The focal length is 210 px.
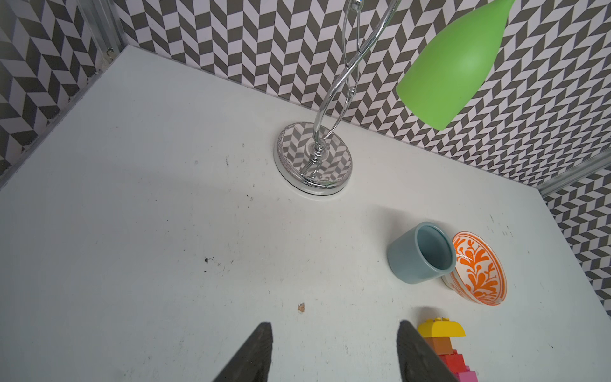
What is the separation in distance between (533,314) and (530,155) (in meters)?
0.427

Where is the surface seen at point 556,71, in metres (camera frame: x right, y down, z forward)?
(0.467, -0.259, 0.433)

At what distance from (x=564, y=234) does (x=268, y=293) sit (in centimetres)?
94.7

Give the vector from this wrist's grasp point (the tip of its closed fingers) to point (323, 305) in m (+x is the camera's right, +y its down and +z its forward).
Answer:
(-0.002, 0.076, 0.194)

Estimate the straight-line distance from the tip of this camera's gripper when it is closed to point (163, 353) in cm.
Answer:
21.9

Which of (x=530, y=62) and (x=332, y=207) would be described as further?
(x=530, y=62)

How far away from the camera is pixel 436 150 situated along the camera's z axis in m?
0.587

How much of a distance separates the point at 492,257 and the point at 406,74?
330 mm

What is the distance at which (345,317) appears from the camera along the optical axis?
293 mm

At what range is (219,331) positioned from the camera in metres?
0.236

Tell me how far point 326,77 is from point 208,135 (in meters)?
0.247

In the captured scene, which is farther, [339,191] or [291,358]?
[339,191]

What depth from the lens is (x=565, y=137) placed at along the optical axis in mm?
572

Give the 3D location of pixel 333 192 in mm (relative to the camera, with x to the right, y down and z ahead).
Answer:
(16, -22, 374)

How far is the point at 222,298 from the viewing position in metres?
0.251

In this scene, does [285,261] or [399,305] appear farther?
[399,305]

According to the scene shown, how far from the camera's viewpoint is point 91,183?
0.258 meters

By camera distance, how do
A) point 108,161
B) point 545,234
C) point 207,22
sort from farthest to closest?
point 545,234 > point 207,22 > point 108,161

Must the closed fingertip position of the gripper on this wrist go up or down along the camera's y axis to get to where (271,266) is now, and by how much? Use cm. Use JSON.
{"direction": "down", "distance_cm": 2.7}

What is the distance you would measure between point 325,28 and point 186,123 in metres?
0.276

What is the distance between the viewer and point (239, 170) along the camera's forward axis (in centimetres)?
33.7

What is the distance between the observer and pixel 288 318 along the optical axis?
0.267 meters

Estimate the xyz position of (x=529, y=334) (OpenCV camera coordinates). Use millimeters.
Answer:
(385, 226, 400)

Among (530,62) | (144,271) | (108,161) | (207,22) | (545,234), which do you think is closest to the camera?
(144,271)

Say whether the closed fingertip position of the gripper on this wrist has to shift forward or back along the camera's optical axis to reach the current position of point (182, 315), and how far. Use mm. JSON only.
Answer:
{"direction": "forward", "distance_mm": 136}

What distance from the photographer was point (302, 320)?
27.2 centimetres

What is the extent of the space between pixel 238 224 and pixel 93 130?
0.225 m
